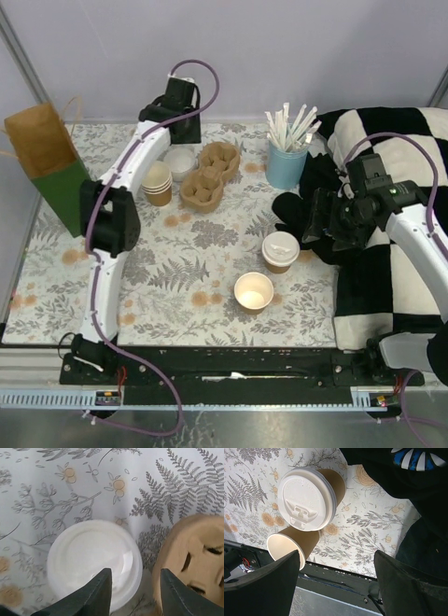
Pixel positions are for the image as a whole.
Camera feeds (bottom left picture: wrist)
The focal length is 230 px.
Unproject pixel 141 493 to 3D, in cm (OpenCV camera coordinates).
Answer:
(3.6, -4.5, 26.5)

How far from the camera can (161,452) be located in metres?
0.262

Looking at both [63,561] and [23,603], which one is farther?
[23,603]

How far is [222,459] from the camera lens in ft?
0.847

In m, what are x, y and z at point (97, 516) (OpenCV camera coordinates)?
(-0.016, -0.018, 0.269)

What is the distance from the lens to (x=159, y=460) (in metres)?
0.263

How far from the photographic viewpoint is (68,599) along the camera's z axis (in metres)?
0.094

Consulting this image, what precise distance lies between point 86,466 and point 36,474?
5.7 cm

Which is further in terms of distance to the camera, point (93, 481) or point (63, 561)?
point (93, 481)

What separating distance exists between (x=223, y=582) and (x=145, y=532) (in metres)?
0.103

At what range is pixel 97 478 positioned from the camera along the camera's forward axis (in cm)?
26.8

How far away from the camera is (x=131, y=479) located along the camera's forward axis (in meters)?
0.265

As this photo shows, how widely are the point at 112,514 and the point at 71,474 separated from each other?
0.213 ft

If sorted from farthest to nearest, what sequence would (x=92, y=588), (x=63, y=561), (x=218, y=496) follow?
(x=218, y=496), (x=63, y=561), (x=92, y=588)

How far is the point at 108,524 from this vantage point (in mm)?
225

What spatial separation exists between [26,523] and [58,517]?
3.7 cm

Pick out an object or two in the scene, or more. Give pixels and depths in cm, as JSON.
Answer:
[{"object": "white lid", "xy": [92, 560], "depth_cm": 23.2}]

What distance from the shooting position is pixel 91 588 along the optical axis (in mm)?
106
